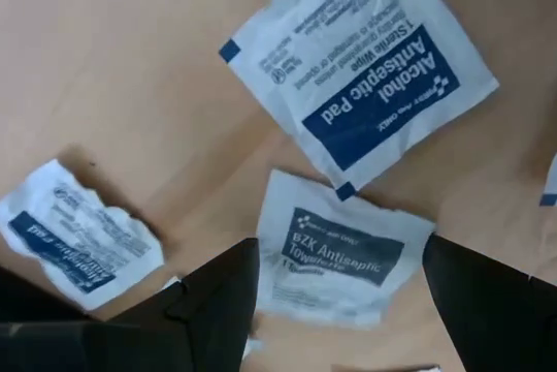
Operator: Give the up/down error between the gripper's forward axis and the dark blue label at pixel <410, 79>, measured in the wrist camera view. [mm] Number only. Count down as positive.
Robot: -53
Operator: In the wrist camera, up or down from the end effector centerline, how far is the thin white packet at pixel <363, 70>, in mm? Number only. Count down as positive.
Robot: -55
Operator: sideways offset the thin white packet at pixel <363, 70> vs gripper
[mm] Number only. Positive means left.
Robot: -3
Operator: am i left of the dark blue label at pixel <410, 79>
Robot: Yes
